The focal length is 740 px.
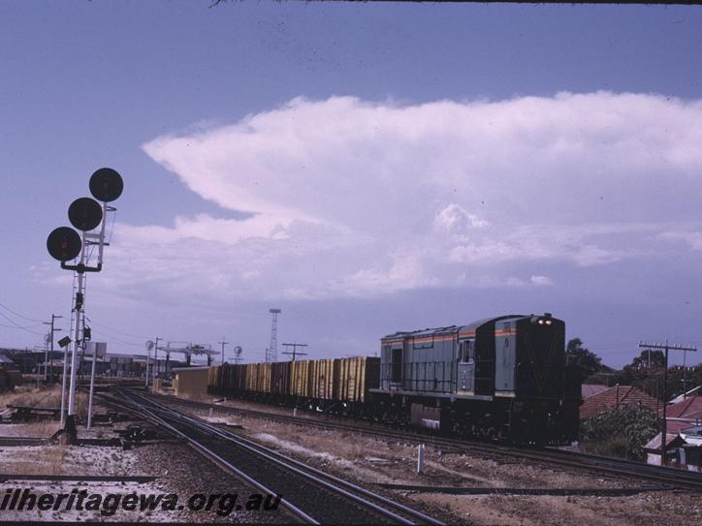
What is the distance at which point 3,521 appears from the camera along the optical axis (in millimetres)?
9964

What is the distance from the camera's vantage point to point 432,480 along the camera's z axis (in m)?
16.5

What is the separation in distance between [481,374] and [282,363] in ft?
104

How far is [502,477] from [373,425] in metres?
19.3

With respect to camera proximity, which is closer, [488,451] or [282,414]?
[488,451]

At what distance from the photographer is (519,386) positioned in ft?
76.4

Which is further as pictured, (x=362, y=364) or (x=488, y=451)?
(x=362, y=364)

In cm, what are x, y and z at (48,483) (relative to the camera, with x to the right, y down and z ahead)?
(-551, 404, 1350)

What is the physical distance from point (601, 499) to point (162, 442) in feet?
45.3

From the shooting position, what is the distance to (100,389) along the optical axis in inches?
3039

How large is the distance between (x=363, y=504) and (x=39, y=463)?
25.8 feet

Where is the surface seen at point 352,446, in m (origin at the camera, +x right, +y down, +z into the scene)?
(0.05, 5.91, 23.86)

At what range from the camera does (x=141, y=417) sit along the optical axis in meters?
34.5

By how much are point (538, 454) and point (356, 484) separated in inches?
330

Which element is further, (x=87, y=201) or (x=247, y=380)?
(x=247, y=380)

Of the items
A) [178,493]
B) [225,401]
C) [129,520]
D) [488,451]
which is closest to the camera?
[129,520]

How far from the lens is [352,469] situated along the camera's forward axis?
18.3 metres

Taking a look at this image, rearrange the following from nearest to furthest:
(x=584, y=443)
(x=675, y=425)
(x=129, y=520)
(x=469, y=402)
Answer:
(x=129, y=520)
(x=469, y=402)
(x=584, y=443)
(x=675, y=425)

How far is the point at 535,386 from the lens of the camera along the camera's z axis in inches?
926

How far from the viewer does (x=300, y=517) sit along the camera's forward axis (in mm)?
11084

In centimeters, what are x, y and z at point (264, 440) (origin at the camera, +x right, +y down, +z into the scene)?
(-312, 639, 2665)

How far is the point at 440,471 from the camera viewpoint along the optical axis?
59.9 ft

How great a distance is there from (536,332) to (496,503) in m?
11.3
